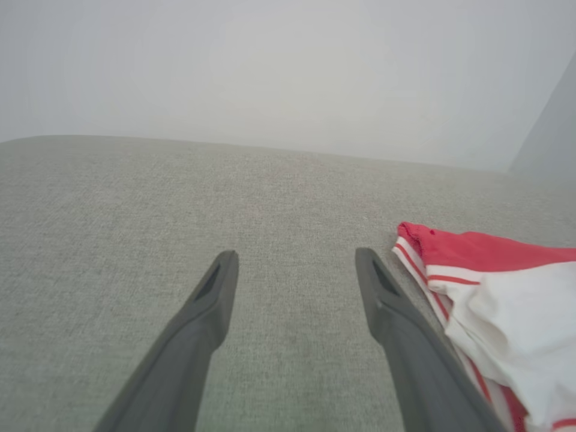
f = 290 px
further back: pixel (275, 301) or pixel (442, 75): pixel (442, 75)
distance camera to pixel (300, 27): 0.501 meters
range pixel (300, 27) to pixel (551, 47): 0.480 meters
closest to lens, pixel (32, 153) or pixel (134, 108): pixel (32, 153)
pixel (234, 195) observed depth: 0.277 meters
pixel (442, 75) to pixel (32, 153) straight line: 0.652 meters
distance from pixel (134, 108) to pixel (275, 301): 0.526 meters
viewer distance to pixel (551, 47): 0.523 meters
